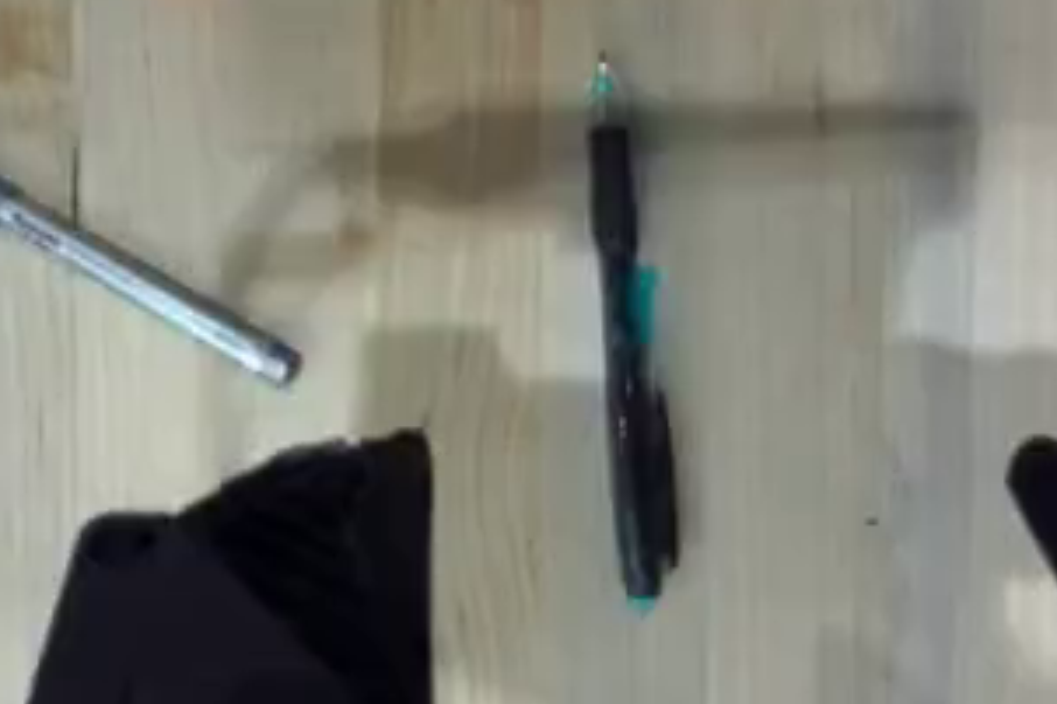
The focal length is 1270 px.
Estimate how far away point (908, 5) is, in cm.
33.4
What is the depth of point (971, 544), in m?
0.338
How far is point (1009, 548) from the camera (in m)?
0.337
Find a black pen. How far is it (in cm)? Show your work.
Location: (642, 467)
Edge pixels: (614, 71), (651, 605)
Size in the image = √((651 - 614)² + (605 - 71)²) = 535 px
Actual size ≈ 14.5 cm
Depth = focal length × actual size / size in the image = 1270 × 14.5 / 535 = 34.4 cm
